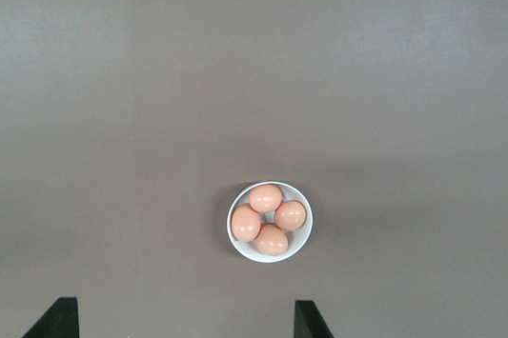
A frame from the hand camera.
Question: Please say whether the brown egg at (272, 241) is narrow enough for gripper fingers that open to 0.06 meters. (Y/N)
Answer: Y

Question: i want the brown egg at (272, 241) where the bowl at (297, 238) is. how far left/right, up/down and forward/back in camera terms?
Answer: Right: 0.039 meters, then up: 0.001 meters, then forward: 0.017 meters

